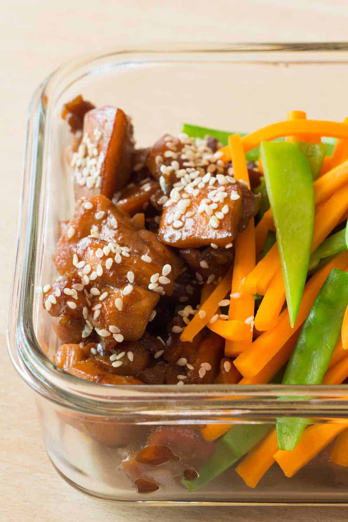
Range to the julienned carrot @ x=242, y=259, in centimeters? 26.1 centimeters.
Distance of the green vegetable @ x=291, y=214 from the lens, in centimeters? 26.1 centimeters.
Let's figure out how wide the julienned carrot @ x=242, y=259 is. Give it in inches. 0.2 inches.
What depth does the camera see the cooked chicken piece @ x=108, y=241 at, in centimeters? 25.7 centimeters.
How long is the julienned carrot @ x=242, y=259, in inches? 2.5 inches.
